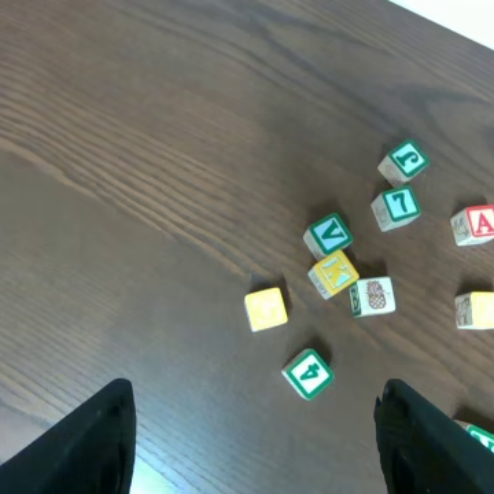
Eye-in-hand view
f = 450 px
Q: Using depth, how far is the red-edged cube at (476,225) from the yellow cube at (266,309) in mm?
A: 205 mm.
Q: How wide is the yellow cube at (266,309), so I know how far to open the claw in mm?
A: 32 mm.
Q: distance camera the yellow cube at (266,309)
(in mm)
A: 372 mm.
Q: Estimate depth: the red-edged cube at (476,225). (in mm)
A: 400 mm.
